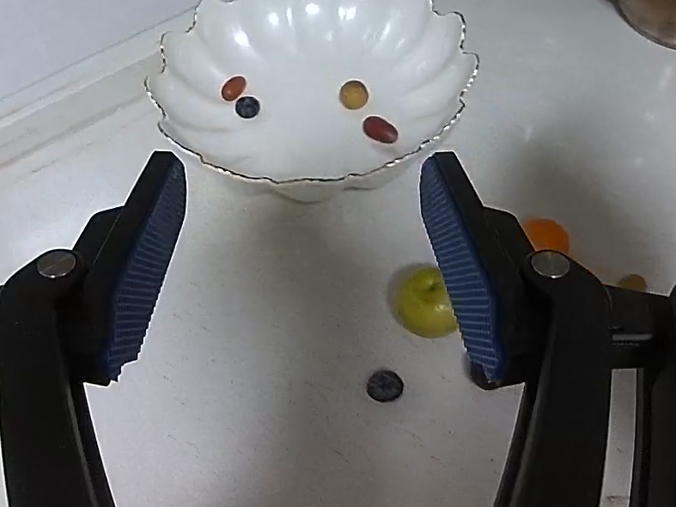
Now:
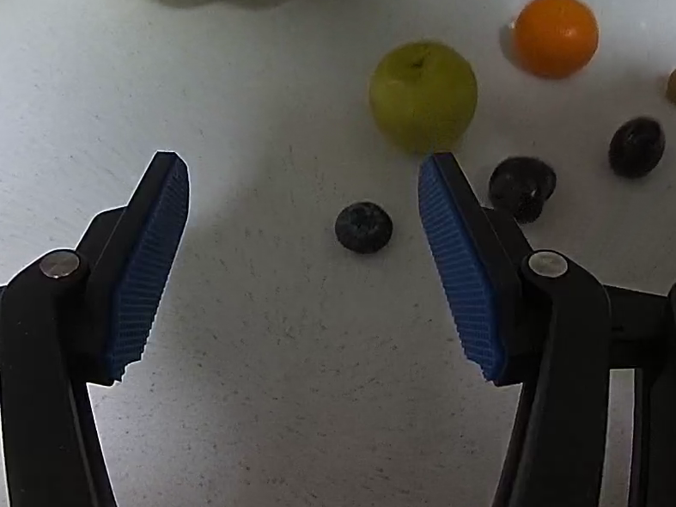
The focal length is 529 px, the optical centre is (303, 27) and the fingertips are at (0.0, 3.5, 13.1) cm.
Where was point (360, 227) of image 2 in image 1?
[383, 390]
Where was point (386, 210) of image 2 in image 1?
[401, 377]
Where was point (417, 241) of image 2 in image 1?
[418, 396]
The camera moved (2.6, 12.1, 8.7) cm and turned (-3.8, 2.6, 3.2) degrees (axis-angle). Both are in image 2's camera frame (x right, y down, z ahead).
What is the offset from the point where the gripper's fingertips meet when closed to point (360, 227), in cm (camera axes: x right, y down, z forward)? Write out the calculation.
In image 1: (383, 390)
Lens distortion: too large to triangulate
Estimated depth ≈ 19.4 cm
Right of the camera ≈ 2.2 cm
Down from the camera ≈ 7.8 cm
From the fingertips = (right, down, depth) − fingertips = (2.2, 7.8, 19.4) − (0.0, 3.5, 13.1) = (2.2, 4.3, 6.3) cm
Is that point where the fingertips would close? no
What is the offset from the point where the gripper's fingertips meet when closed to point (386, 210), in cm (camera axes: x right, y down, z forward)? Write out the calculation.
In image 1: (401, 377)
Lens distortion: too large to triangulate
Estimated depth ≈ 21.3 cm
Right of the camera ≈ 3.5 cm
Down from the camera ≈ 7.8 cm
From the fingertips = (right, down, depth) − fingertips = (3.5, 7.8, 21.3) − (0.0, 3.5, 13.1) = (3.5, 4.3, 8.2) cm
Is that point where the fingertips would close? no
